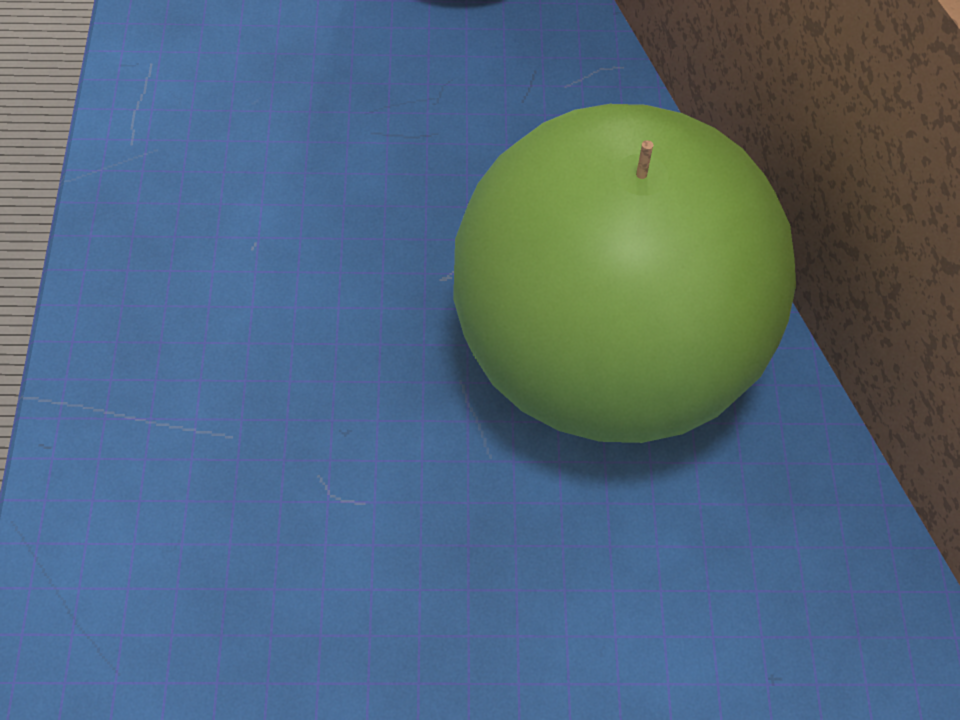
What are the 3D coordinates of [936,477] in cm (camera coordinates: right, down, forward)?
(11.1, 2.9, 34.4)

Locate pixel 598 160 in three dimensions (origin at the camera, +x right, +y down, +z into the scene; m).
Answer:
(0.027, -0.045, 0.318)

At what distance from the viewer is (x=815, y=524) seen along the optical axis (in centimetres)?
35.6

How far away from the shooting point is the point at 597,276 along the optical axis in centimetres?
30.8

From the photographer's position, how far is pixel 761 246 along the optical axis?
1.044ft

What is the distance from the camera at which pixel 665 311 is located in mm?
308

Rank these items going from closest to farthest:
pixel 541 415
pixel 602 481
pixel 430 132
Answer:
pixel 541 415 < pixel 602 481 < pixel 430 132

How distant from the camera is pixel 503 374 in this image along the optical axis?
33.2cm

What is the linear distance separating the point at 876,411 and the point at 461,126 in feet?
0.487

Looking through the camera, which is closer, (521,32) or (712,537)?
(712,537)

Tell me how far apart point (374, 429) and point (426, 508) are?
0.087 feet

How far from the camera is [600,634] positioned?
0.339m

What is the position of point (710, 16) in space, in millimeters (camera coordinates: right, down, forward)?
(64, -95, 388)

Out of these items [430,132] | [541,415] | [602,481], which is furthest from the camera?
[430,132]

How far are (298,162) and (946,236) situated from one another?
0.623 ft

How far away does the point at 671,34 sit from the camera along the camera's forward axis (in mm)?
417

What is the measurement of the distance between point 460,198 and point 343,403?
7.5 centimetres

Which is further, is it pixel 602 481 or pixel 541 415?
pixel 602 481

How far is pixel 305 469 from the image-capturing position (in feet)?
1.181

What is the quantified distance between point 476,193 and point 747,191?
64 mm

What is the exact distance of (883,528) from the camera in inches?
14.01

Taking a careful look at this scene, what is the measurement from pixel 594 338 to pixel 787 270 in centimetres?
5.2

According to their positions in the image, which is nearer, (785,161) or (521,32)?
(785,161)
